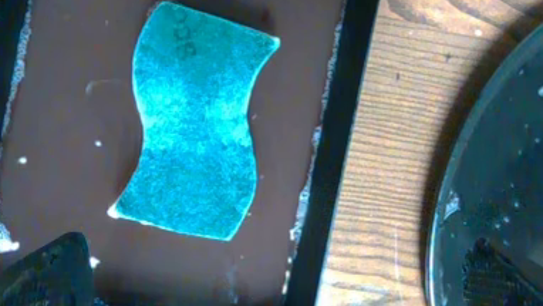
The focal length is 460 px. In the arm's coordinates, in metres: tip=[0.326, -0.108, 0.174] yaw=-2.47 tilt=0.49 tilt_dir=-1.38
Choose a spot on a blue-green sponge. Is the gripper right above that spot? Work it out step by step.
Blue-green sponge: pixel (198, 115)
Where the gripper would land: (204, 147)
Error right in the image ≈ -0.003 m
Error up in the image ≈ 0.018 m
Image right, in the arm's axes = (cos(yaw), sin(yaw)) = (cos(-2.47), sin(-2.47)) = (-0.783, -0.622)
Image up, in the arm's axes = (-sin(yaw), cos(yaw)) = (0.622, -0.783)
Move = error right × image right + error up × image up = -0.003 × (-0.783, -0.622) + 0.018 × (0.622, -0.783) = (0.014, -0.012) m
Target = tip + move = (0.326, -0.108) + (0.014, -0.012) = (0.340, -0.120) m
Length of the move = √(0.014² + (-0.012)²) = 0.018 m
Lined up (within 0.02 m)? 0.018 < 0.02, so yes
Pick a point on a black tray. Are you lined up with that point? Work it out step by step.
Black tray: pixel (290, 124)
Where the gripper would land: (204, 147)
Error right in the image ≈ 0.052 m
Error up in the image ≈ 0.012 m
Image right, in the arm's axes = (cos(yaw), sin(yaw)) = (cos(-2.47), sin(-2.47)) = (-0.783, -0.622)
Image up, in the arm's axes = (-sin(yaw), cos(yaw)) = (0.622, -0.783)
Move = error right × image right + error up × image up = 0.052 × (-0.783, -0.622) + 0.012 × (0.622, -0.783) = (-0.033, -0.042) m
Target = tip + move = (0.326, -0.108) + (-0.033, -0.042) = (0.293, -0.150) m
Length of the move = √((-0.033)² + (-0.042)²) = 0.053 m
Lined up (within 0.02 m)? 0.053 ≥ 0.02, so no
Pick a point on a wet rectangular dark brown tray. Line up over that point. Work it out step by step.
Wet rectangular dark brown tray: pixel (41, 10)
Where the gripper would land: (204, 147)
Error right in the image ≈ -0.087 m
Error up in the image ≈ 0.074 m
Image right, in the arm's axes = (cos(yaw), sin(yaw)) = (cos(-2.47), sin(-2.47)) = (-0.783, -0.622)
Image up, in the arm's axes = (-sin(yaw), cos(yaw)) = (0.622, -0.783)
Move = error right × image right + error up × image up = -0.087 × (-0.783, -0.622) + 0.074 × (0.622, -0.783) = (0.114, -0.004) m
Target = tip + move = (0.326, -0.108) + (0.114, -0.004) = (0.440, -0.112) m
Length of the move = √(0.114² + (-0.004)²) = 0.114 m
Lined up before the move (within 0.02 m)? 0.114 ≥ 0.02, so no
